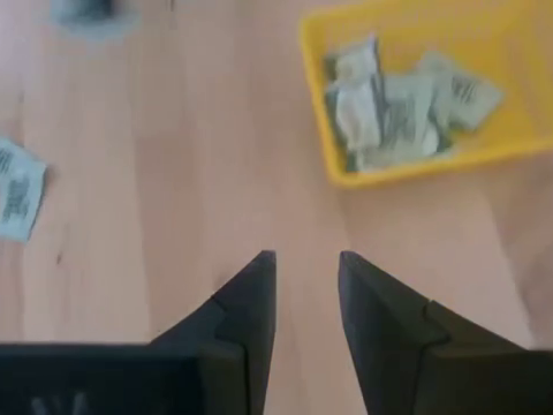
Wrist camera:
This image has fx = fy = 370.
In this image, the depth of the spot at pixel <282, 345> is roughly 23 cm.
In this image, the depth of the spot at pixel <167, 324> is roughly 25 cm.
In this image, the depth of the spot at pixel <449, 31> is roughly 25 cm.
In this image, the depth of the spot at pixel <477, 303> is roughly 23 cm.
